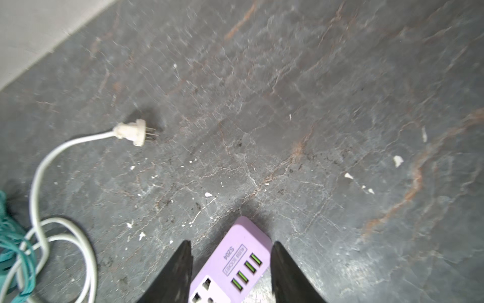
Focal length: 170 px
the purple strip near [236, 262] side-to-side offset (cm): right by 0.6
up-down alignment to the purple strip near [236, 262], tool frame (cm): down by 8.4
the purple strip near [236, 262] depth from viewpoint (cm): 17.2
